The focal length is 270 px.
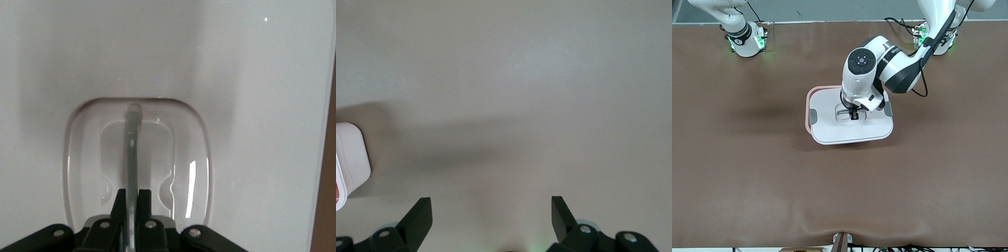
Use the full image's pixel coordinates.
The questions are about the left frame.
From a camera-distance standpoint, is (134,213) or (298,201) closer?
(134,213)

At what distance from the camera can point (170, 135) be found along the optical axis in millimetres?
168

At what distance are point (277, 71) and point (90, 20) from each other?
114mm

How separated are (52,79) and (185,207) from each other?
119mm

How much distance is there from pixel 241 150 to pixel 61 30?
0.435ft

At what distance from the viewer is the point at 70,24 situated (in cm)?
15.0

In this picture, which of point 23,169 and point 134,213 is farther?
point 23,169

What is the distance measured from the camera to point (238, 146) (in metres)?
0.169

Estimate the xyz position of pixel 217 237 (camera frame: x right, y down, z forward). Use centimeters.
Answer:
(2.0, 4.6, 11.1)

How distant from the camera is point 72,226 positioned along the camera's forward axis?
18.0 centimetres

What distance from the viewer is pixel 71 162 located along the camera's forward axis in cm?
17.3

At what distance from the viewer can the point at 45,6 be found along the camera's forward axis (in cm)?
14.6

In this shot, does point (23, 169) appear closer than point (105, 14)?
No

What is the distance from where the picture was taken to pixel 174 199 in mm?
176

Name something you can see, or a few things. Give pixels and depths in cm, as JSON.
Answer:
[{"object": "lid", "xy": [33, 84], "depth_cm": 16.0}, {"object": "thin handle", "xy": [133, 146], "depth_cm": 16.0}]

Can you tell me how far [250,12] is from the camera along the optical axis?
0.494 feet

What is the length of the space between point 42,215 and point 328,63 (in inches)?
8.10

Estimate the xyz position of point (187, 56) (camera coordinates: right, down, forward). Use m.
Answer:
(0.011, -0.041, 0.156)
